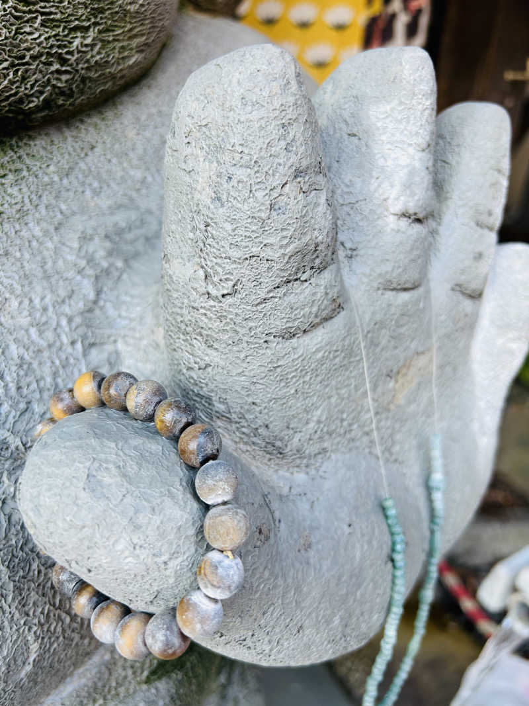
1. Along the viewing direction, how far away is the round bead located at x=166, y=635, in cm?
Its depth is about 19.5 cm.
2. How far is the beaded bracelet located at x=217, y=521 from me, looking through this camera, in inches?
Roughly 7.5 in from the viewpoint.
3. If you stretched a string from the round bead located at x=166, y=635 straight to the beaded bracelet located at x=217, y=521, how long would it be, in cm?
Close to 2.8 cm.
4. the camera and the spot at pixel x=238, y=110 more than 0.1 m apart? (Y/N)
Y
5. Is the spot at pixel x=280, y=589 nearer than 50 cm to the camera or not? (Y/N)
Y
